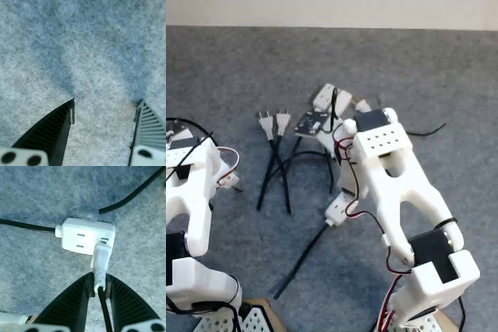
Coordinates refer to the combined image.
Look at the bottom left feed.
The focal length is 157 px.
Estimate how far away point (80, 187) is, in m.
0.140
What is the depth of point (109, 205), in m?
0.147
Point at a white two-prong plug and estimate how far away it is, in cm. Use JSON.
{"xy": [101, 258], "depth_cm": 12.8}
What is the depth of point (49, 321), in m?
0.080
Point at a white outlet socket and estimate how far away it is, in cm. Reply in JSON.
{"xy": [83, 235], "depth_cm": 14.7}
